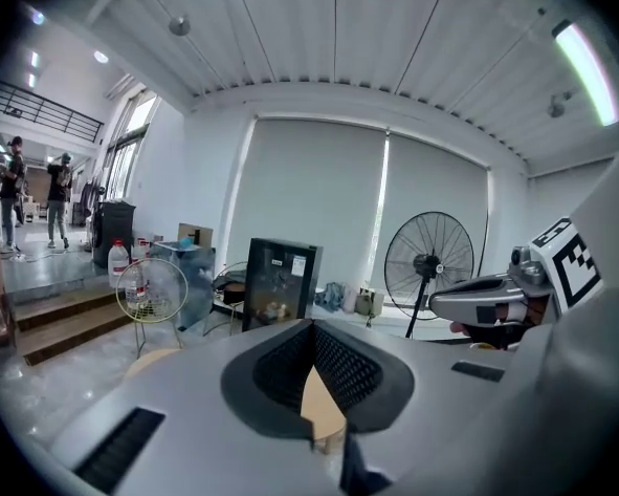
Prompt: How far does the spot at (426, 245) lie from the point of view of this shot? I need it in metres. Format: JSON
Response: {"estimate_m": 0.982}

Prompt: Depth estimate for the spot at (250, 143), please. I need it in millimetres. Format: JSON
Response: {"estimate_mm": 1770}

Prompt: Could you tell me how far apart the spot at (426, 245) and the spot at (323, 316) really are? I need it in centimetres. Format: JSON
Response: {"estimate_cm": 121.1}

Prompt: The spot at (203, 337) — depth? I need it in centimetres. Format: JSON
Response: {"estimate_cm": 129.2}

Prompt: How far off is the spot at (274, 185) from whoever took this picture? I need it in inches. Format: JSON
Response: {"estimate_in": 69.8}

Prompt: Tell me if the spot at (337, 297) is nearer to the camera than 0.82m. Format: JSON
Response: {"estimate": false}

